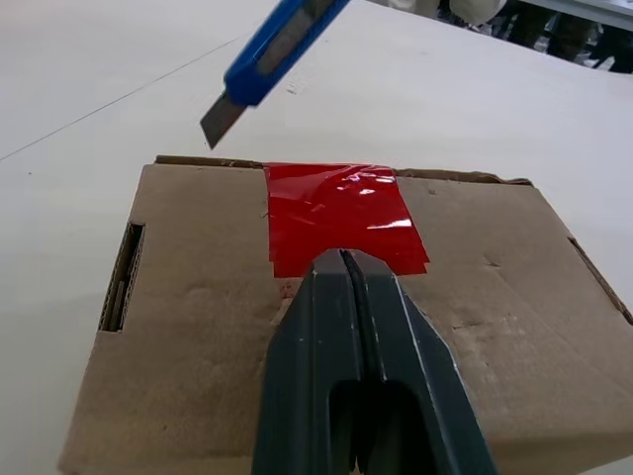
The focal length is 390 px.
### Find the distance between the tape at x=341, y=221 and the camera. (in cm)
11.9 cm

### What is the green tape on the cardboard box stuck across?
The tape is red, not green.

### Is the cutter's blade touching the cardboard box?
No, it's above the box.

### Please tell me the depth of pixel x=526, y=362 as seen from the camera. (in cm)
9.5 cm

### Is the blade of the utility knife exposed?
Yes, the metal blade sticks out of the handle.

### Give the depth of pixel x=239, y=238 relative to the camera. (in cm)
10.9 cm

